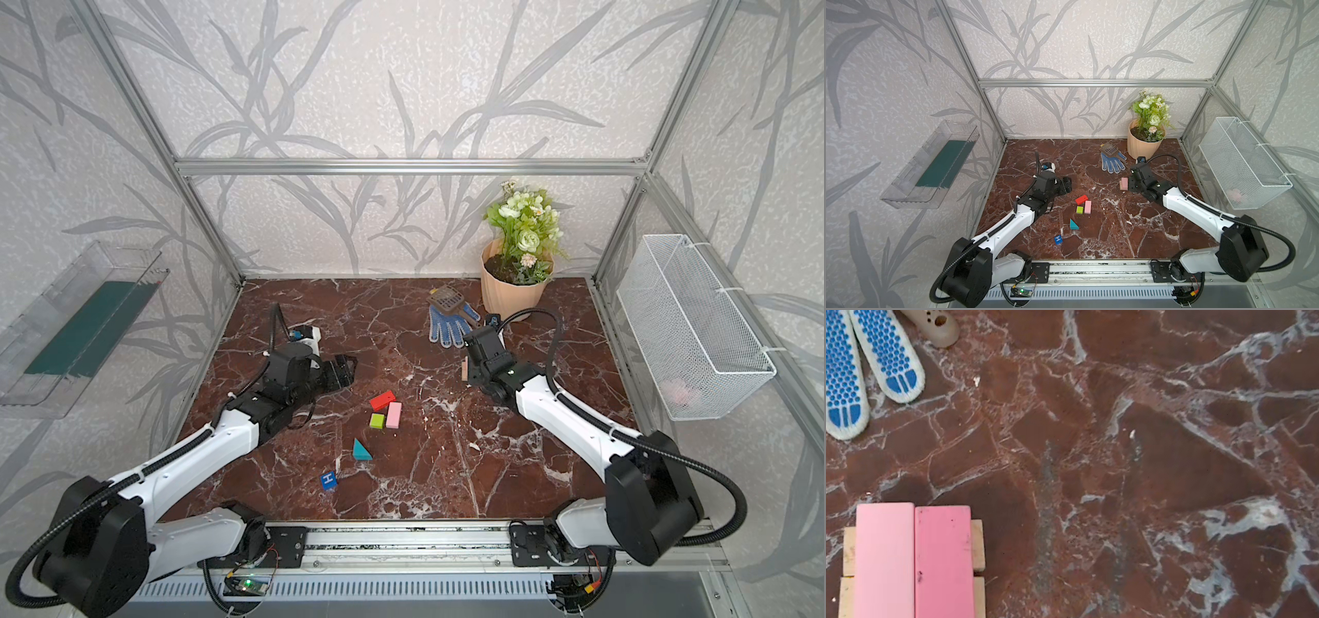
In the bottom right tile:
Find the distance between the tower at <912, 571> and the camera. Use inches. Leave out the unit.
7.5
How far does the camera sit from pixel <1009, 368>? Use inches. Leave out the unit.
10.8
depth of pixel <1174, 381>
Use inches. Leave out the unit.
12.0
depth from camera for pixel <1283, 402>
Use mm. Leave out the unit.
323
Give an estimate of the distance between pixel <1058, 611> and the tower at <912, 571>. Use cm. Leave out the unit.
8.5
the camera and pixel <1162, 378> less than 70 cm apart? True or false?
True
